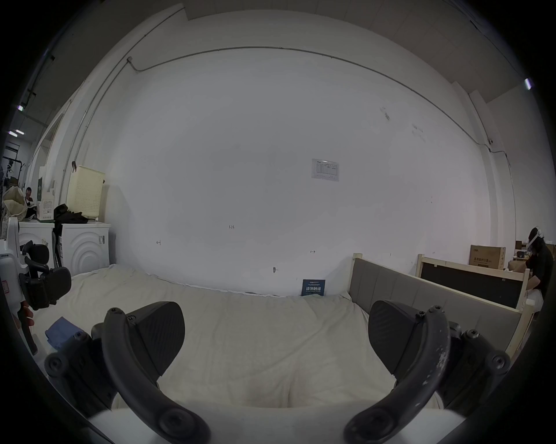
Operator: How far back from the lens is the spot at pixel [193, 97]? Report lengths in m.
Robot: The spot at pixel [193, 97] sits about 1.181 m away.
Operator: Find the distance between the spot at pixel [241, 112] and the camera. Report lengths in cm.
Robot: 120.2 cm, roughly.
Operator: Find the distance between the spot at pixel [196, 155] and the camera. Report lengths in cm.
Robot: Close to 117.5 cm.
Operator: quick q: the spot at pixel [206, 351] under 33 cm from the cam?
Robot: no
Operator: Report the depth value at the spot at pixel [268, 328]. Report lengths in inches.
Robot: Roughly 26.3 in.
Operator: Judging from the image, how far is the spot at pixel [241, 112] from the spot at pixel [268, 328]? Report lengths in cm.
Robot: It's about 157.4 cm.
